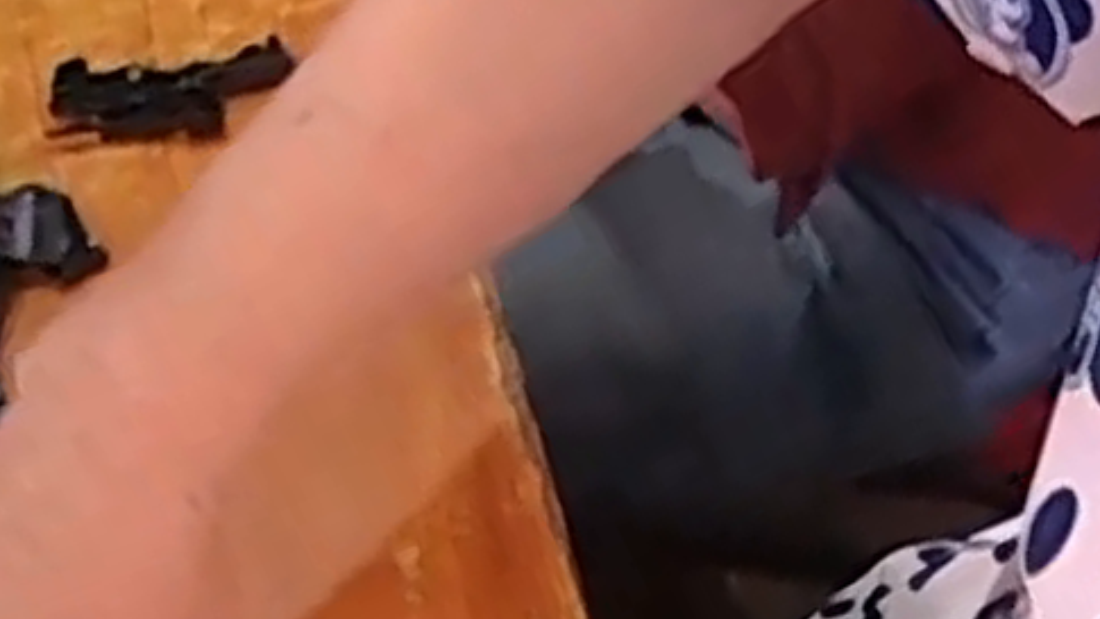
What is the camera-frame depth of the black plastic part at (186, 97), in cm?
51.4
